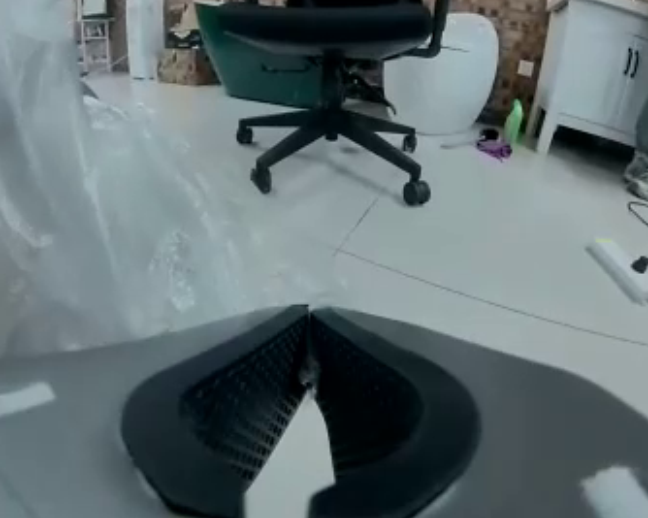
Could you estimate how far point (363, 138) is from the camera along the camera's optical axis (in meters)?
0.756

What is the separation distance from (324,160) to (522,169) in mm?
779

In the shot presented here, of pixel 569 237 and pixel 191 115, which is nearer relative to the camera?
pixel 569 237

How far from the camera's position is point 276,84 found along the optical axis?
1464 mm

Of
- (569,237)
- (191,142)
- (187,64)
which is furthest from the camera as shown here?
(187,64)

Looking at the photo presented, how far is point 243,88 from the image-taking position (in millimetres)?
1561

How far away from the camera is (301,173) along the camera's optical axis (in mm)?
825

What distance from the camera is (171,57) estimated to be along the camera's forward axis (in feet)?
6.264

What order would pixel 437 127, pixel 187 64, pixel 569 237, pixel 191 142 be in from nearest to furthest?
pixel 569 237 < pixel 191 142 < pixel 437 127 < pixel 187 64

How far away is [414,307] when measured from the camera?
473 millimetres

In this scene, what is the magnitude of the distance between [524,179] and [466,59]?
597 mm

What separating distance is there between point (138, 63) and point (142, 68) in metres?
0.087

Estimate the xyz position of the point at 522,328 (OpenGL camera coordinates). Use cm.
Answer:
(31.5, -12.8, -43.8)

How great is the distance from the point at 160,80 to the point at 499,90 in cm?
278.1

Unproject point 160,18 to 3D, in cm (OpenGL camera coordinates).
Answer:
(-164.8, 224.1, -196.9)

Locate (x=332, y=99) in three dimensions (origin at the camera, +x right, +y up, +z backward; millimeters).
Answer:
(29, 466, -776)

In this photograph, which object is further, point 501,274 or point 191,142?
point 191,142

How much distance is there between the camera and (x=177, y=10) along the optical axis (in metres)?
1.687

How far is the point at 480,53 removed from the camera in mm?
1022

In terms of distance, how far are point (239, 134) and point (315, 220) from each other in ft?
1.768

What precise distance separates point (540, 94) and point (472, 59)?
23.90 inches

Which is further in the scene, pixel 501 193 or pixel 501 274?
pixel 501 193

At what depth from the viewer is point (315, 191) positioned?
29.30 inches
